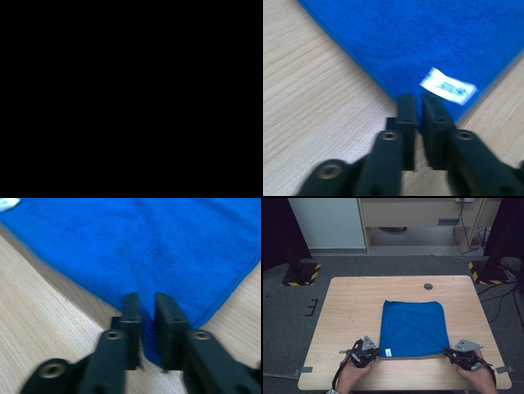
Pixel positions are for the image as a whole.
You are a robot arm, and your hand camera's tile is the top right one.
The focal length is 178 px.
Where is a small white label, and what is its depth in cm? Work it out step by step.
Pixel: (447, 86)
Edges: (425, 77), (471, 97)
Size in pixels = sqrt((471 - 425)^2 + (97 - 77)^2) = 50 px
Physical size: about 3.7 cm
Depth = focal length * physical size / size in pixels = 178 * 3.7 / 50 = 13.2 cm
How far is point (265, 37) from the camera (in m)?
0.169
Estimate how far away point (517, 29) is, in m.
0.172
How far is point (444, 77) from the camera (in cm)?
13.9
